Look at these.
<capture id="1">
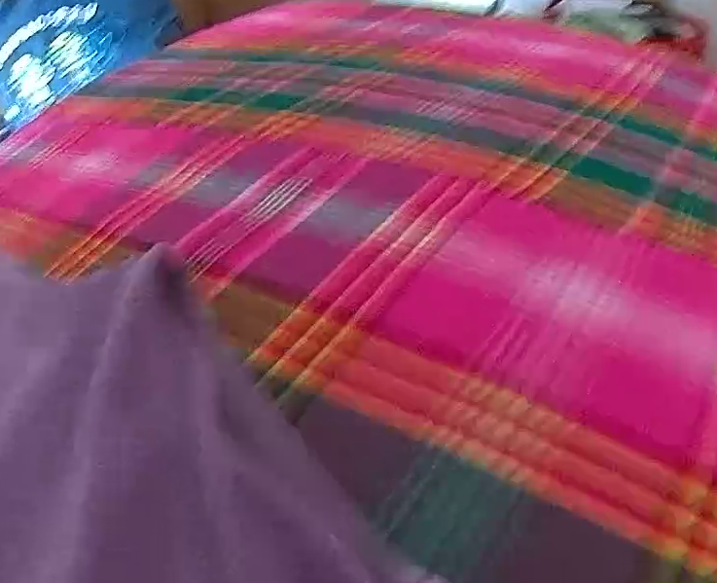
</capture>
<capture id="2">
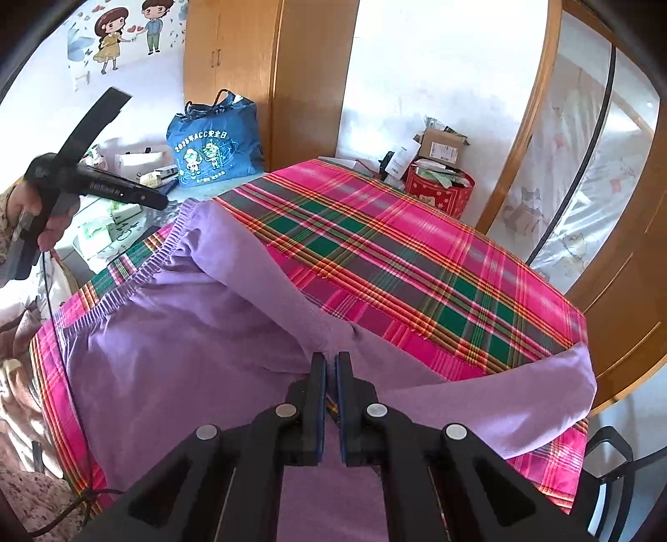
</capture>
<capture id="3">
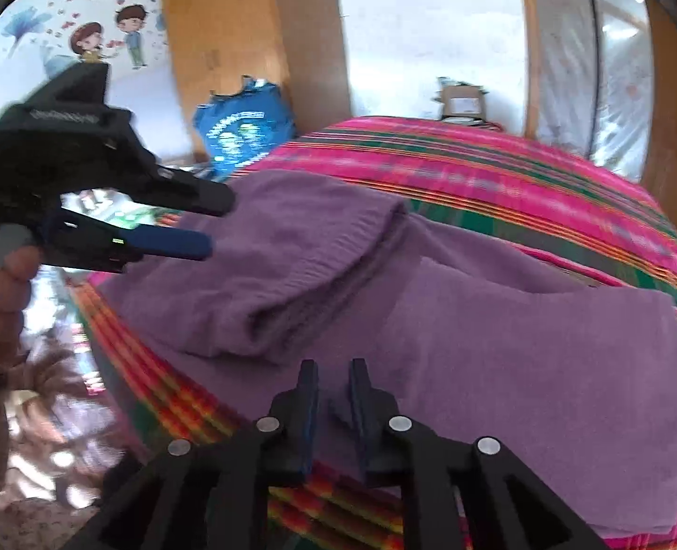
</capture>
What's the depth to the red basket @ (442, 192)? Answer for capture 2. 0.96 m
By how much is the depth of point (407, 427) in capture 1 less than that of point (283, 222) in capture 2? 0.22 m
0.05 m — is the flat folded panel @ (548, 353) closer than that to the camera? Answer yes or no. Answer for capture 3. No
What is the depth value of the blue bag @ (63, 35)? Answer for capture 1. 0.73 m
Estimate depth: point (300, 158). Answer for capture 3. 0.43 m
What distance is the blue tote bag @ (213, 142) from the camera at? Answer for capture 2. 0.61 m
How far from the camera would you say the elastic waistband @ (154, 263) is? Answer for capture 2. 0.29 m
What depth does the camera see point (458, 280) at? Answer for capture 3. 0.15 m
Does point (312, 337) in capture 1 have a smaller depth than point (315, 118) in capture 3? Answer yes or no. Yes
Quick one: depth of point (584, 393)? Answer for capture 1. 0.17 m
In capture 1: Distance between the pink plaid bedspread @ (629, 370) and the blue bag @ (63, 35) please 0.85 m
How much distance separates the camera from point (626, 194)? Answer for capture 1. 0.26 m
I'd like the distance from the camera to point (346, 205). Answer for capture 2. 0.45 m
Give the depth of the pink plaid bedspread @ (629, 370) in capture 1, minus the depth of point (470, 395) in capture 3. 0.07 m
